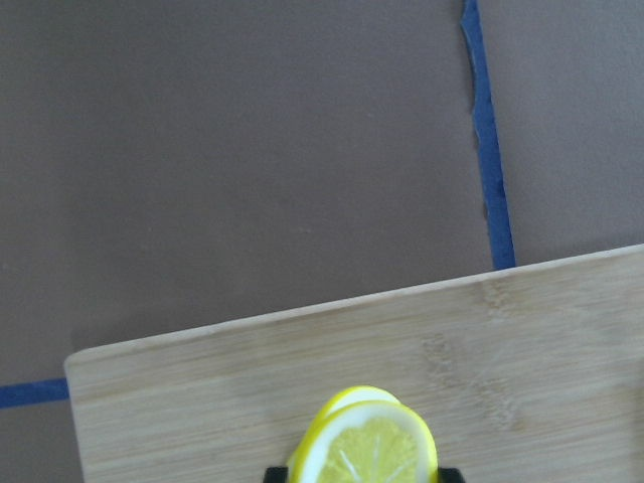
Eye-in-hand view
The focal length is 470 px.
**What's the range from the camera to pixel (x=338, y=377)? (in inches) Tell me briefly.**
Approximately 7.8 inches.

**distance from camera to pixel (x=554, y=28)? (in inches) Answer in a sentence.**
It's about 8.5 inches away.

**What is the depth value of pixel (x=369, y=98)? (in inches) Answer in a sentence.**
It's roughly 8.5 inches from the lens.

